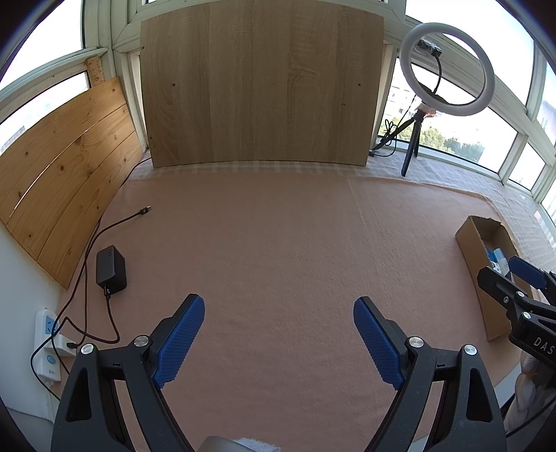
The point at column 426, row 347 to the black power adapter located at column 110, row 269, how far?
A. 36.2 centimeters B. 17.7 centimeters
A
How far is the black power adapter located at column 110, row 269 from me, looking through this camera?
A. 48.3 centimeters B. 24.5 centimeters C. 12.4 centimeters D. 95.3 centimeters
B
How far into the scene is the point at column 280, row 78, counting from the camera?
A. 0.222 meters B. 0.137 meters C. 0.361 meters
C
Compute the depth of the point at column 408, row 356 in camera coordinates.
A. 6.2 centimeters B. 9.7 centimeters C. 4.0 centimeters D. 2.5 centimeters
A
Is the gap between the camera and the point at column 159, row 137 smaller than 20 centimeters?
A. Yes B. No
B
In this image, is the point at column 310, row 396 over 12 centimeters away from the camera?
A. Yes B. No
A
